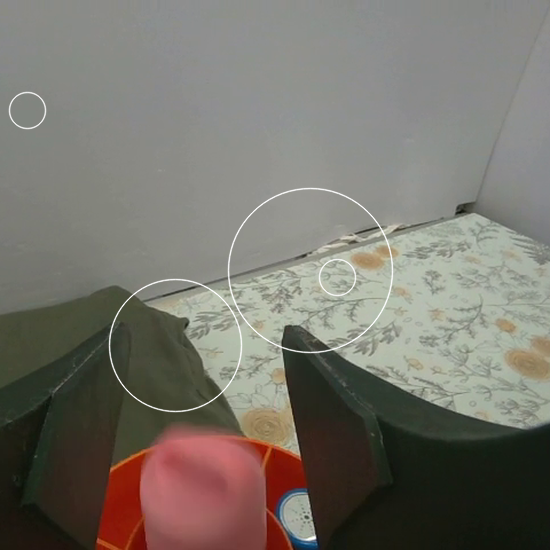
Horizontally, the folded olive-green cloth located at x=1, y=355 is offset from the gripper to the left.
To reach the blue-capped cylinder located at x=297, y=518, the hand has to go right.
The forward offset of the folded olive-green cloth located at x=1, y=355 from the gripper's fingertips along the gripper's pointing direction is 0.100 metres.
